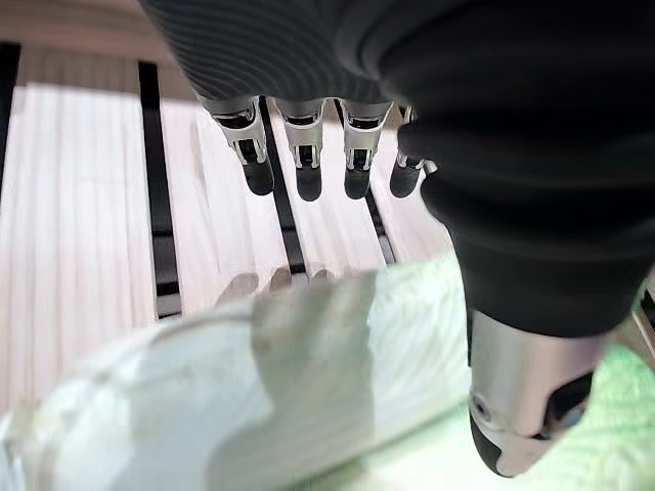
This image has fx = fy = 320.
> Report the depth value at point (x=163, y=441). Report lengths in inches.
Looks like 5 inches.
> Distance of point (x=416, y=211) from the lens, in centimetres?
Maybe 25 centimetres.
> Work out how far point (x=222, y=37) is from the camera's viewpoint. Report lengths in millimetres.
The depth is 68 millimetres.
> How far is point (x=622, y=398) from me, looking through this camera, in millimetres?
Depth: 182 millimetres.
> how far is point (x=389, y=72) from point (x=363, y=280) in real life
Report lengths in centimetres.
Around 12 centimetres, point to point.
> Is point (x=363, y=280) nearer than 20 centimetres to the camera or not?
Yes.
